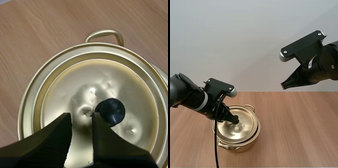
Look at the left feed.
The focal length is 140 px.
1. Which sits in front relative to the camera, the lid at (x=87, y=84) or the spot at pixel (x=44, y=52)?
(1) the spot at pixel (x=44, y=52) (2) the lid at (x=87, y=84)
2
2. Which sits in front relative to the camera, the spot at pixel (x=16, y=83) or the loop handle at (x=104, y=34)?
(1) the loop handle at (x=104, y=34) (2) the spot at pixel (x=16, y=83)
1
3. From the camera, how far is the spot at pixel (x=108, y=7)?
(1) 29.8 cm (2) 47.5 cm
1
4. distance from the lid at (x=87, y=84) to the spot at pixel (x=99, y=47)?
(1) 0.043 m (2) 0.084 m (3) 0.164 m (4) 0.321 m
1
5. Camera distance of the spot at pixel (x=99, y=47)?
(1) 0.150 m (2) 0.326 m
1
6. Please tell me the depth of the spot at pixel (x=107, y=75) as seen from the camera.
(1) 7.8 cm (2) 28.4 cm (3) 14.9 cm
3
